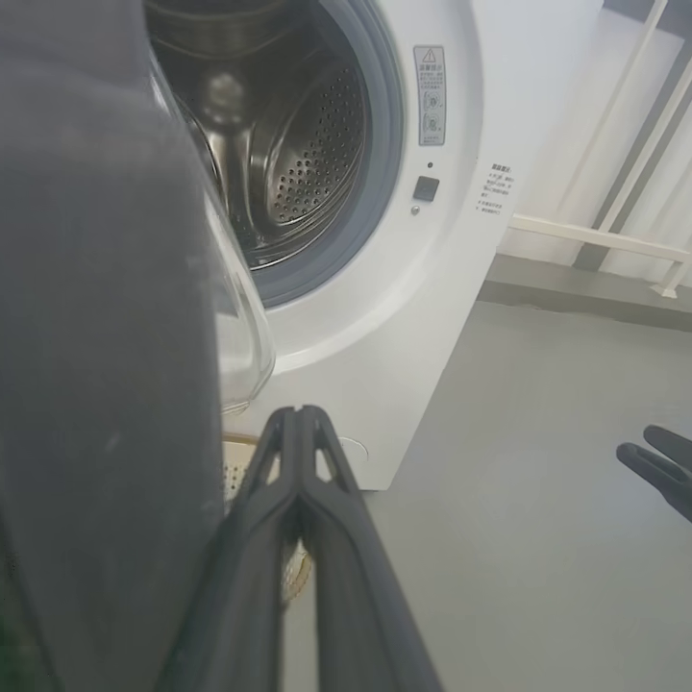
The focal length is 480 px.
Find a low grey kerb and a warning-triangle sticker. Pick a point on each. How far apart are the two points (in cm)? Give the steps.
Low grey kerb: at (656, 310), depth ≈ 136.9 cm
Warning-triangle sticker: at (431, 93), depth ≈ 41.2 cm
Difference across the image ≈ 91.8 cm
Depth difference = 136.9 - 41.2 = 95.7 cm
Distance = √(difference across the image² + depth difference²) = √(91.8² + 95.7²) = 132.6 cm
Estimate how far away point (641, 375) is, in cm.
116.5
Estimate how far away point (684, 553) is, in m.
0.736
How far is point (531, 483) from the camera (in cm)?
80.4
